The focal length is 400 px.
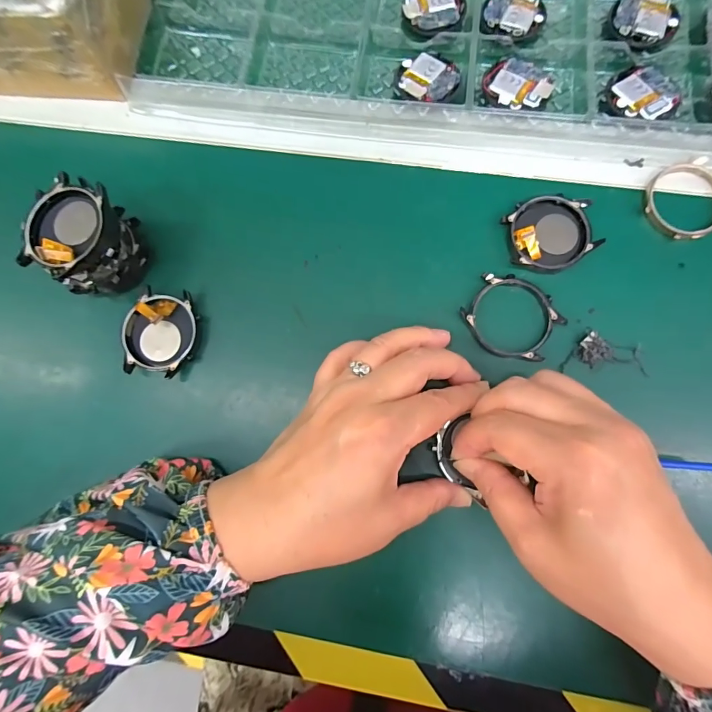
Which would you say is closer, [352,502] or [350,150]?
[352,502]

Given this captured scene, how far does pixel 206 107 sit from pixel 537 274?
0.241 m

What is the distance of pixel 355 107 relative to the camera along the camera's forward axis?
0.261 meters

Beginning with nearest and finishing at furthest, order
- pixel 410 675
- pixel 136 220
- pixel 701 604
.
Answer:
pixel 701 604, pixel 410 675, pixel 136 220

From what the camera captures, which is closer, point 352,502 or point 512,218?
point 352,502

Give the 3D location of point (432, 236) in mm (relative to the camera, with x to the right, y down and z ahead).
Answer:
(48, -75, 250)

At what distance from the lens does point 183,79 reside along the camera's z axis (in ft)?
0.890

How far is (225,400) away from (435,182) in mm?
188

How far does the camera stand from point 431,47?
0.873ft

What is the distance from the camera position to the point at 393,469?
178mm

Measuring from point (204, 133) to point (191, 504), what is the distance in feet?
0.769

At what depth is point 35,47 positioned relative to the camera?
23.7 cm

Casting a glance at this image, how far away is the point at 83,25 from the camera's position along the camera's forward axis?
0.765ft

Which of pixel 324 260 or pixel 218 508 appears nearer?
pixel 218 508

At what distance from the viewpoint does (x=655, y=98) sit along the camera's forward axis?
0.244 m

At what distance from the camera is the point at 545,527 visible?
16.6 cm

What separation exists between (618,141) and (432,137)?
115 millimetres

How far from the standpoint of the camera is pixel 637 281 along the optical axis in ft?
0.776

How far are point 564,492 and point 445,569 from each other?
0.970ft

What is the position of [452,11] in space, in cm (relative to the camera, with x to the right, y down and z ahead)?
(6.5, -23.3, 27.1)

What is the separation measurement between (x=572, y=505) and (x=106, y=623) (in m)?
0.194

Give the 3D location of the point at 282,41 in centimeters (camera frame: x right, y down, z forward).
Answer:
(-5.0, -21.6, 27.6)

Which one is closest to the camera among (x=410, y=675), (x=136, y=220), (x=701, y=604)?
(x=701, y=604)
